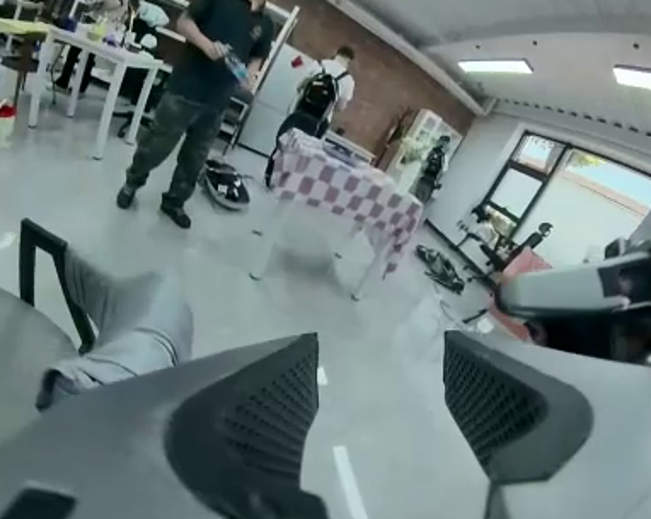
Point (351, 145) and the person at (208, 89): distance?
334 centimetres
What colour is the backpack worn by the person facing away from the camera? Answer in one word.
Black
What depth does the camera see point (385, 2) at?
255 centimetres
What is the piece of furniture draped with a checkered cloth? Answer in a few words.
A table with a tablecloth
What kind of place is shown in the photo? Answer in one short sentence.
It is an indoor room with a shiny pale floor, tables and several people.
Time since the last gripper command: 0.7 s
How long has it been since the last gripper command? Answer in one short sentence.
It has been 0.7 s since the last gripper command.
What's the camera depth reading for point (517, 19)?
143 centimetres
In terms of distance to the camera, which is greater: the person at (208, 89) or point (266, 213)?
Point (266, 213)
